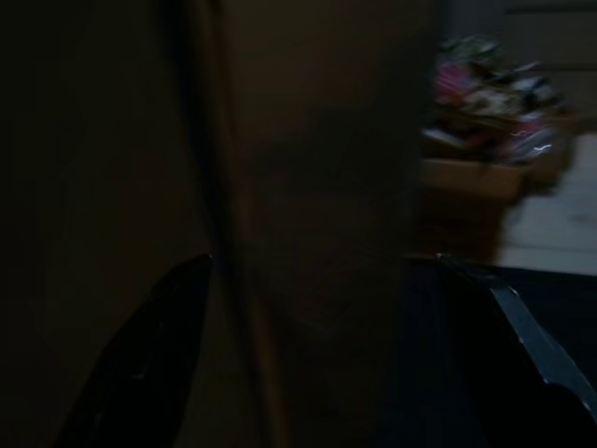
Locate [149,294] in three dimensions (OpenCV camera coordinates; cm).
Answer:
(-3.4, 1.6, 8.3)

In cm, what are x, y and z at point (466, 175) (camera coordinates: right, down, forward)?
(35.7, -10.2, 82.9)

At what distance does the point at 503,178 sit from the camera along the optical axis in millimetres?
814

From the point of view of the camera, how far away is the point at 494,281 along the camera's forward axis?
0.271 feet

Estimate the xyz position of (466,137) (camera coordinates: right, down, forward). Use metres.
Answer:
(0.367, -0.191, 0.851)

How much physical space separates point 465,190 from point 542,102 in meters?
0.320

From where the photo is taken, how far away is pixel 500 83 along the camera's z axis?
35.90 inches

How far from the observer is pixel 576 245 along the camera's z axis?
0.838 metres

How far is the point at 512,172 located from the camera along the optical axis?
2.658ft

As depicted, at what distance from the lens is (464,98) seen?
868mm

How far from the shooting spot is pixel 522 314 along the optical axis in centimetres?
7.3

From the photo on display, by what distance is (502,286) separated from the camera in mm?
81

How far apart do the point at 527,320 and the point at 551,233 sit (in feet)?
3.091

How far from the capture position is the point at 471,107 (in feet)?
2.805
